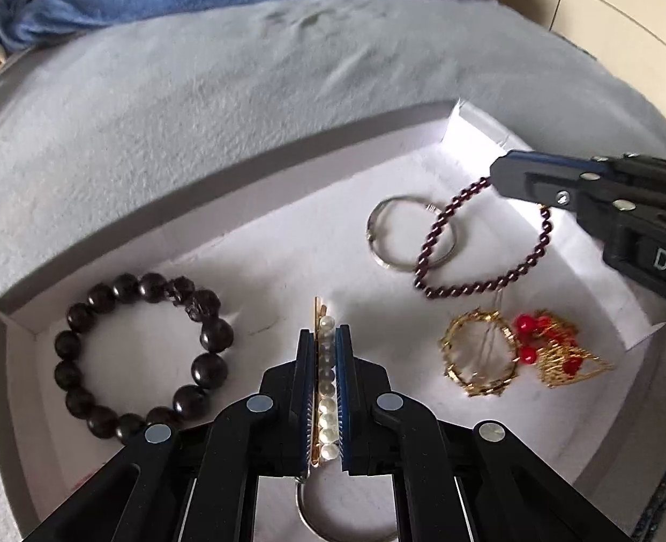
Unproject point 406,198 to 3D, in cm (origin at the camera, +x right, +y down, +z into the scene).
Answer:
(4.0, -3.9, 17.4)

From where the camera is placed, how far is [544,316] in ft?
0.439

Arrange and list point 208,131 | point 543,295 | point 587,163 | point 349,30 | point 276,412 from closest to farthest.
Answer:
1. point 276,412
2. point 587,163
3. point 543,295
4. point 208,131
5. point 349,30

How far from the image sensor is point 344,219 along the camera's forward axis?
0.542 ft

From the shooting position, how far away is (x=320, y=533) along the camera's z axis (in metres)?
0.093

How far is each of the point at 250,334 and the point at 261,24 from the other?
0.410 meters

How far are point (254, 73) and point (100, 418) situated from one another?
0.952ft

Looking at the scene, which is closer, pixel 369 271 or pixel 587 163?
pixel 587 163

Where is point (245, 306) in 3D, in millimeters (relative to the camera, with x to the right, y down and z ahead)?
(-38, 15, 140)

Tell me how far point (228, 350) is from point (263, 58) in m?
0.287

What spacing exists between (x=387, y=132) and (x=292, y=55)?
0.638 ft

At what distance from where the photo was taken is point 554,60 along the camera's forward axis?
0.388 meters

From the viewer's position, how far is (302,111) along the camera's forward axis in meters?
0.229

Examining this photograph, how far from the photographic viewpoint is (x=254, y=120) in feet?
0.724

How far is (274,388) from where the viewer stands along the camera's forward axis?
84 mm

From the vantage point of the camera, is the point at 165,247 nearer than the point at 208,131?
Yes

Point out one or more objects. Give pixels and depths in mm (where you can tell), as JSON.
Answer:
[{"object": "shallow white tray", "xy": [230, 196], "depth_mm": 144}, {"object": "dark purple bead bracelet", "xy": [481, 273]}, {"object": "black bead bracelet", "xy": [139, 354]}, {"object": "silver ring", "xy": [398, 234]}, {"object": "pearl hair clip", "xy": [326, 386], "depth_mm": 109}]

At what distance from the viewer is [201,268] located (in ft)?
0.483
